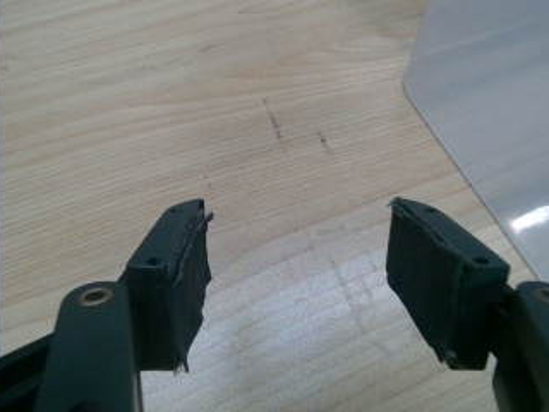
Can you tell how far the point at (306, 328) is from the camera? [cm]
15.4 centimeters
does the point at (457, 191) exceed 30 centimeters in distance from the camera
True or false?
False
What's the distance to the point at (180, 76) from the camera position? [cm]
22.3 centimeters
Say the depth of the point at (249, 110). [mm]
209 millimeters
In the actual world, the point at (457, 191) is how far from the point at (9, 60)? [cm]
27.9 centimeters
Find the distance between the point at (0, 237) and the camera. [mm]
177 millimeters
